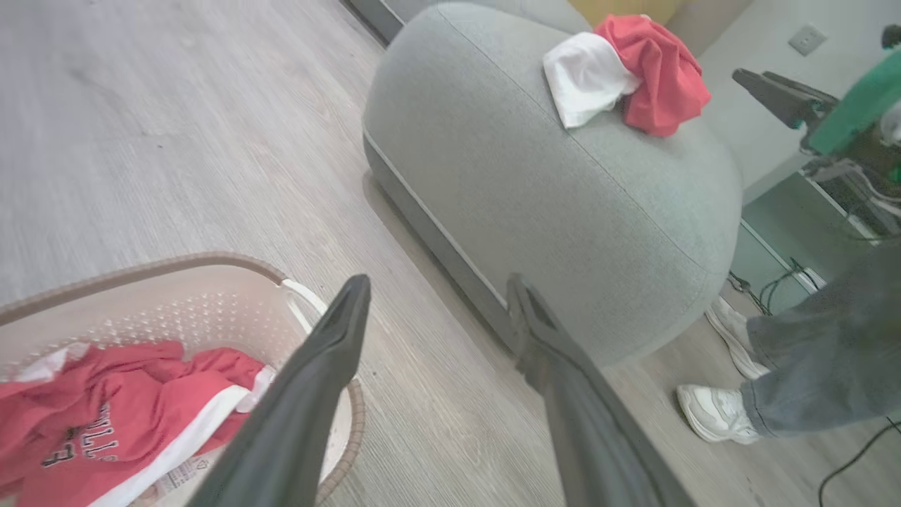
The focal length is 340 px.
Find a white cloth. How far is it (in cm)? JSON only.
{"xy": [589, 78], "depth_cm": 40.8}
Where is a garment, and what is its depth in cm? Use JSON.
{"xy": [827, 346], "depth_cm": 64.0}
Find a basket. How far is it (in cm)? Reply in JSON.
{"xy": [208, 300], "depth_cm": 34.2}
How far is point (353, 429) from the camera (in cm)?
28.8
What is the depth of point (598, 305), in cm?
42.3
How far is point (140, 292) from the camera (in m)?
0.286
